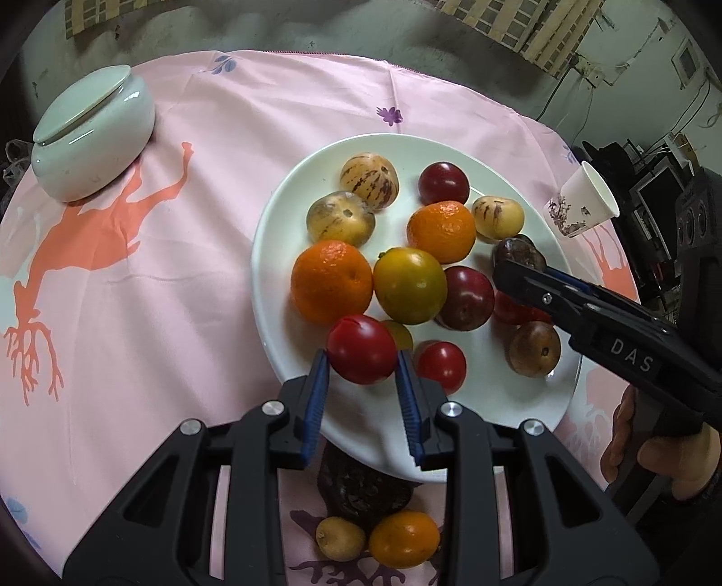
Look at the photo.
Cutting a taut straight cable from the camera to each object, which object, the orange fruit located at (x=332, y=277) or the paper cup, gets the shorter cable?
1) the orange fruit
2) the paper cup
1
If this photo were turned upside down, would the paper cup show up to the right or left of the orange fruit located at (x=332, y=277)?
1) right
2) left
2
Taking x as the pixel column, increasing rightward, which object would argmin over x return: the orange fruit located at (x=332, y=277) or the paper cup?
1) the paper cup
2) the orange fruit
2
A time-of-flight sensor at the camera times light round trips. Which gives the longer round trip: the paper cup or the red tomato located at (x=359, y=346)?
1) the red tomato
2) the paper cup
2
